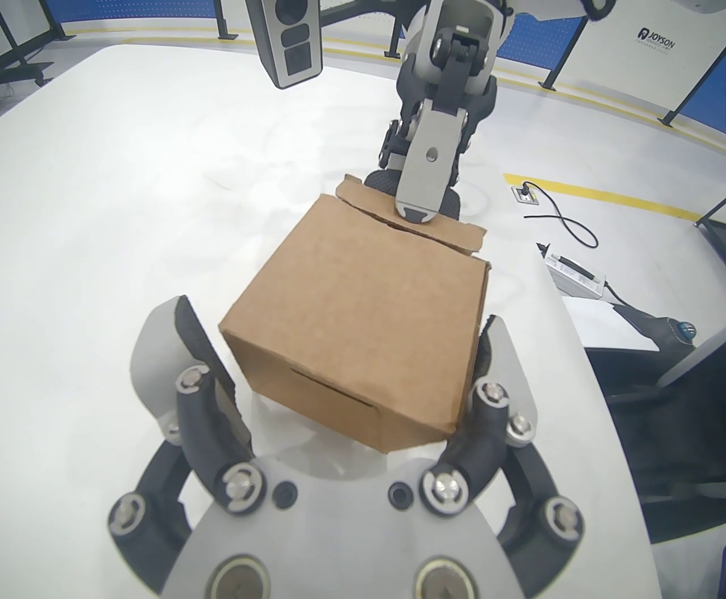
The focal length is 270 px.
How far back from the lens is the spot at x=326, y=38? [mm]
Around 2197 millimetres.
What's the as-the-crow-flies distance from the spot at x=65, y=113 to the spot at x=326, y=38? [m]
The distance is about 2.822 metres.
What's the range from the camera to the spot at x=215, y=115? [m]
I'd say 0.299 metres.
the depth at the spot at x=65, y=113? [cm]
Depth: 27.2 centimetres.
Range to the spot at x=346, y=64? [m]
Its depth is about 2.038 metres.
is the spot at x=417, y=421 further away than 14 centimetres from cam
no
